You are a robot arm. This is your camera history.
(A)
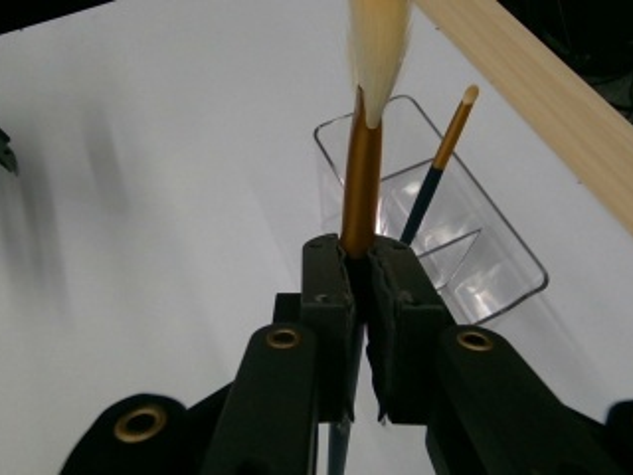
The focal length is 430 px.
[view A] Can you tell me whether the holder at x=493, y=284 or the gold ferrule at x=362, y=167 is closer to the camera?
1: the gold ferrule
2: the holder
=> 1
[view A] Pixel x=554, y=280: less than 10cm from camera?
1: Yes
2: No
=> 2
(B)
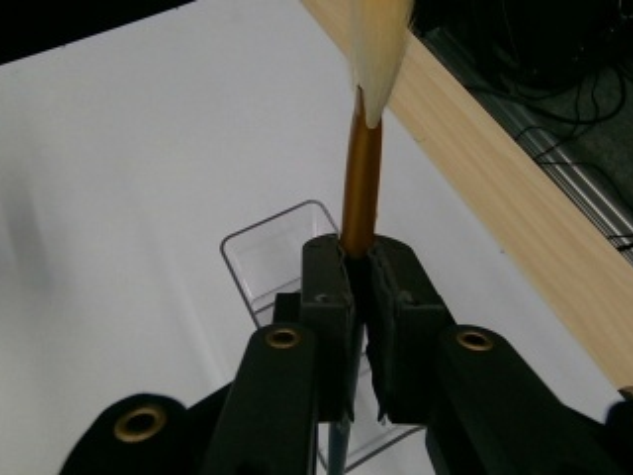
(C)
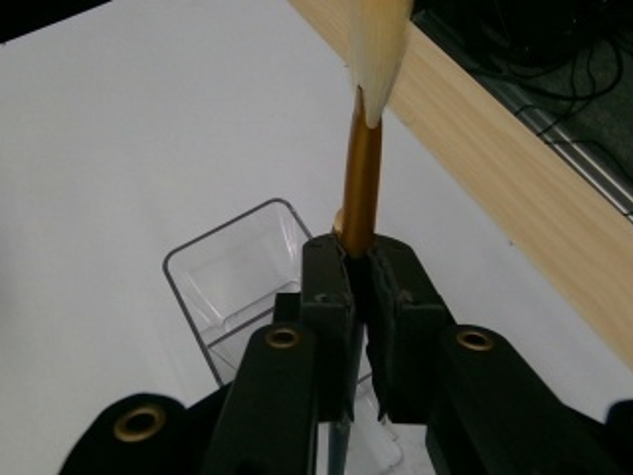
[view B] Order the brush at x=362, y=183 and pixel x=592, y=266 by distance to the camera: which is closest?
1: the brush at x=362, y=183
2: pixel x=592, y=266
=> 1
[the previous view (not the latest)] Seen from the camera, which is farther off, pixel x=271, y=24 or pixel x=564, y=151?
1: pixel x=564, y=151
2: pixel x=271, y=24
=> 1
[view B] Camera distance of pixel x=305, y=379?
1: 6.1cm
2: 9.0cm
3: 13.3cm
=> 1
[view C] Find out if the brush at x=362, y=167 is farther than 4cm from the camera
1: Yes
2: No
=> 1
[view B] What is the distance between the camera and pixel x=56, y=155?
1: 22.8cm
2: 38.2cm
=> 2
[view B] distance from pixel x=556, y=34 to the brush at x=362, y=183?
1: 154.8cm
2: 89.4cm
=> 1
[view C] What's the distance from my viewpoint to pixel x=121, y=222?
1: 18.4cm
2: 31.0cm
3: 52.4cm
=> 2
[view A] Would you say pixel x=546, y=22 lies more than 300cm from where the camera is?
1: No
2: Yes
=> 1
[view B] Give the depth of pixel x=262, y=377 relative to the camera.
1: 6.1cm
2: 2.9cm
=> 1
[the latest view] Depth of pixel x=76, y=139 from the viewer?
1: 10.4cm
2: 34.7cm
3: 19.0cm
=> 2
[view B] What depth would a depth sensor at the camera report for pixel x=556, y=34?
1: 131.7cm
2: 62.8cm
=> 1
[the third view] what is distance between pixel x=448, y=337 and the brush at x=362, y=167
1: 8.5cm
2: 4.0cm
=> 2
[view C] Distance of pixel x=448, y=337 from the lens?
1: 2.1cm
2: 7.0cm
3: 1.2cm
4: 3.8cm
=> 2
